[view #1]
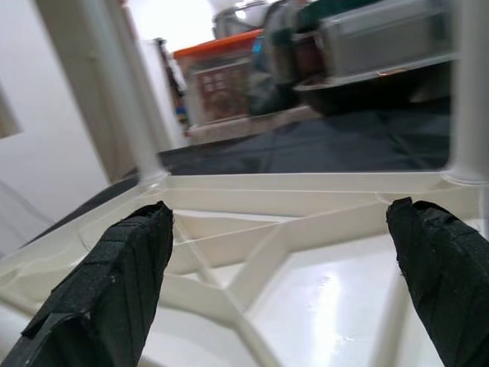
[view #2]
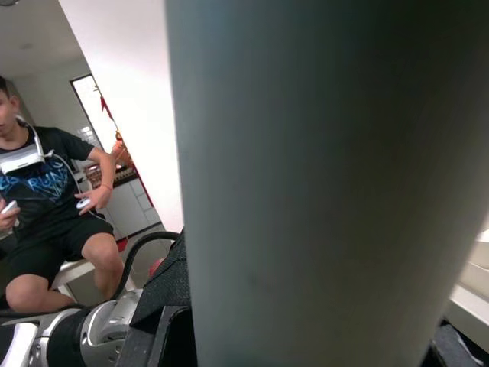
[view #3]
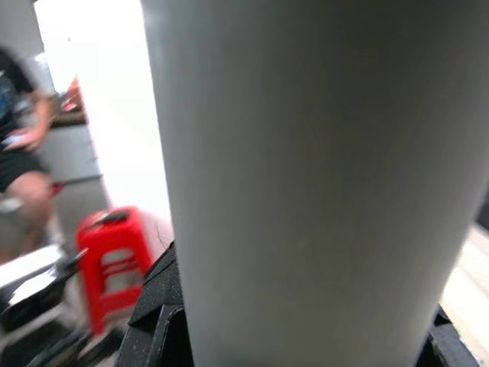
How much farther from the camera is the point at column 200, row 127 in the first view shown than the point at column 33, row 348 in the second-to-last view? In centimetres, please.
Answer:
94.1 cm
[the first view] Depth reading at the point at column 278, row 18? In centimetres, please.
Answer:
106.0 cm
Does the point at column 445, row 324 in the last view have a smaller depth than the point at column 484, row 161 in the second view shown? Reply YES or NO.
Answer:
NO
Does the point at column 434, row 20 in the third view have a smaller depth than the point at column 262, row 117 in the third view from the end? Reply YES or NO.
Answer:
YES
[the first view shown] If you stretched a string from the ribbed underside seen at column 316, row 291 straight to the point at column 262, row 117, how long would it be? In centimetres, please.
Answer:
94.3 cm
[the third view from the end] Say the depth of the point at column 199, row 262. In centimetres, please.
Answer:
29.3 cm
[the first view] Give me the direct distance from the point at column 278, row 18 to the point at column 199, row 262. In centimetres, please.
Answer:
98.5 cm
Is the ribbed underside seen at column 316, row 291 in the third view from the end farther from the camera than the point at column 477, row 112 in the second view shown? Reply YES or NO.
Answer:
YES
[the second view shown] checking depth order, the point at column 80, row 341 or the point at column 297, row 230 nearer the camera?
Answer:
the point at column 297, row 230
